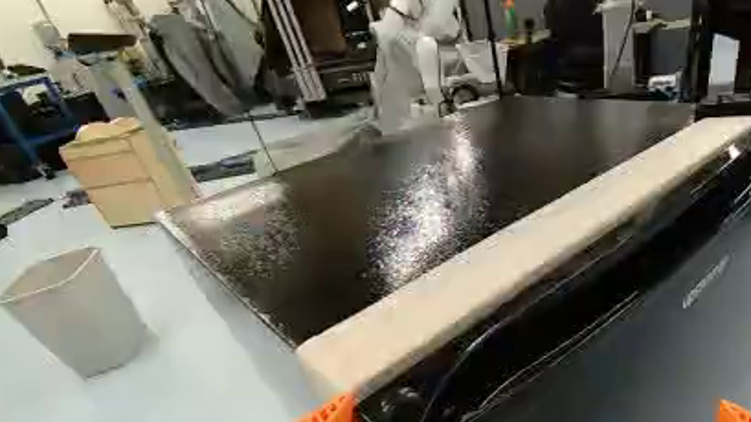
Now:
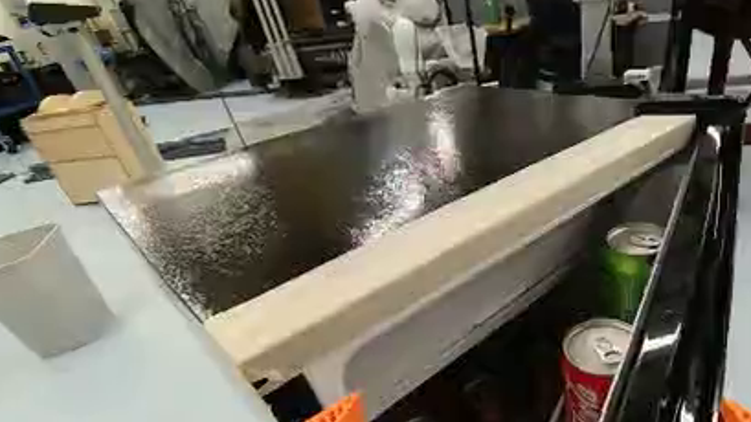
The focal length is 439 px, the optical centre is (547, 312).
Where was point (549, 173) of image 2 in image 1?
[621, 183]
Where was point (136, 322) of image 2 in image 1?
[176, 341]
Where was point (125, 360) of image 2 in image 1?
[165, 378]
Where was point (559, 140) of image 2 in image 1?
[620, 149]
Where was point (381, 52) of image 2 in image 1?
[404, 70]
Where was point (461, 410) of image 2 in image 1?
out of view
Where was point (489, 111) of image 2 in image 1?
[537, 122]
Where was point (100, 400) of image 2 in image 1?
[141, 418]
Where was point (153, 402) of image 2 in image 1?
[192, 420]
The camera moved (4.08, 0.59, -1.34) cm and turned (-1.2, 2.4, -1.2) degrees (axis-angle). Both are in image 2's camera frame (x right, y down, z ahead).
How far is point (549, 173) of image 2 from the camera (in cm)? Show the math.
Same point in image 1: (621, 183)
Lens distortion: small
Corrected for the turn = (621, 183) rotated by (1.2, -2.4, 1.2) degrees = (605, 175)
Disparity in x = 605 - 549 = 56 px
Pixels from centre = 605 - 547 = 58 px
Depth = (focal length * move right - pixels from centre * move ahead) / disparity = (439 * 4.08 - 58 * (-1.34)) / 56 = (1791.12 - (-77.72)) / 56 = 1868.84 / 56 = 33.4 cm
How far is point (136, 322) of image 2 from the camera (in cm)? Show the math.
Same point in image 1: (176, 341)
Lens distortion: too large to triangulate
Depth ≈ 165.6 cm
